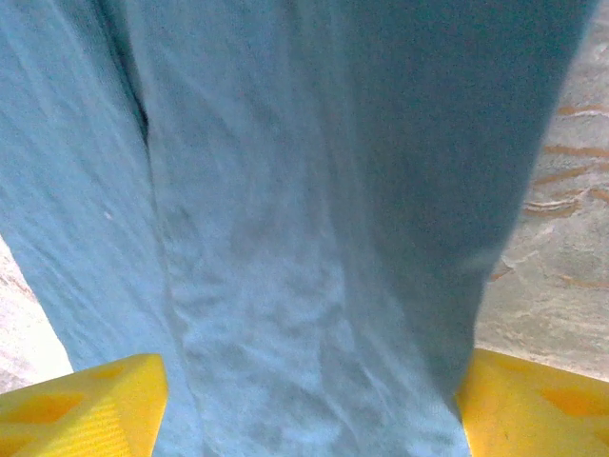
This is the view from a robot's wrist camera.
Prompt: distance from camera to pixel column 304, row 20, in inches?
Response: 3 inches

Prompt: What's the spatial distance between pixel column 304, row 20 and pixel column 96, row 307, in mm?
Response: 168 millimeters

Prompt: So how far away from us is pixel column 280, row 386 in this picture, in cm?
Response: 14 centimeters

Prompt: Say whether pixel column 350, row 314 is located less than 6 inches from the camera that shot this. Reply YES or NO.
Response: YES

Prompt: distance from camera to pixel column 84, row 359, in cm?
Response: 21 centimeters

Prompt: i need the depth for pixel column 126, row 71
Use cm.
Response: 11 centimeters

